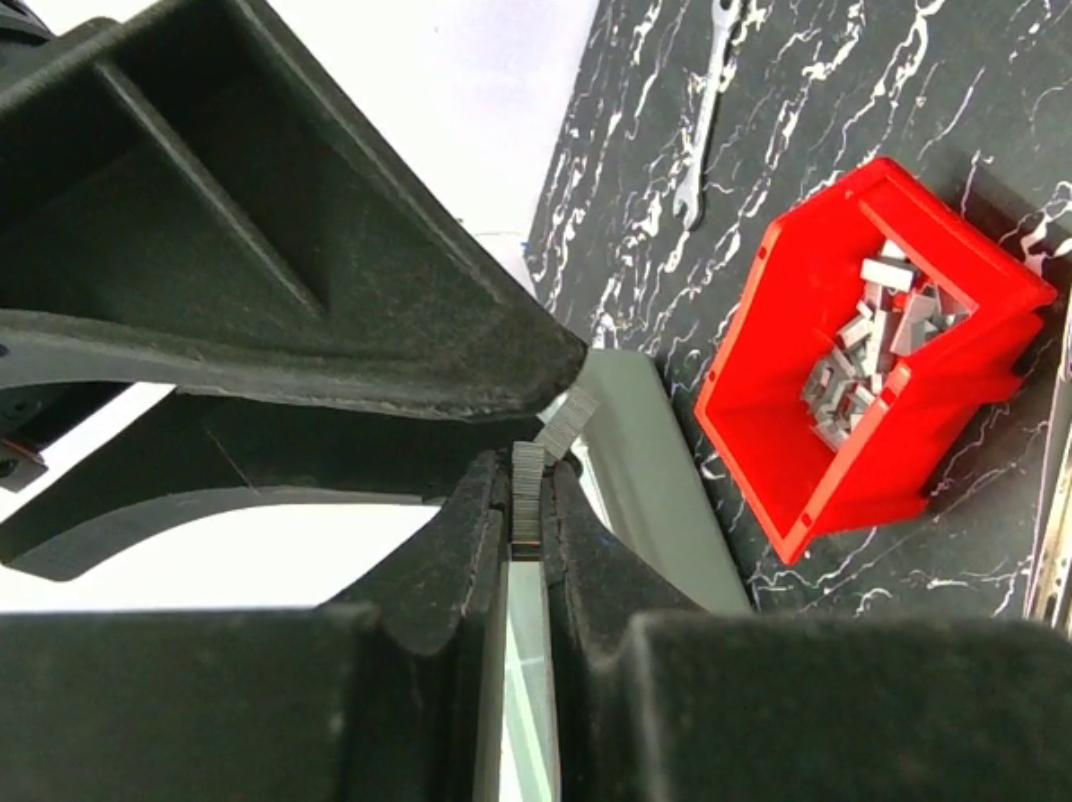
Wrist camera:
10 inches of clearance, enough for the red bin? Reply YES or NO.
YES
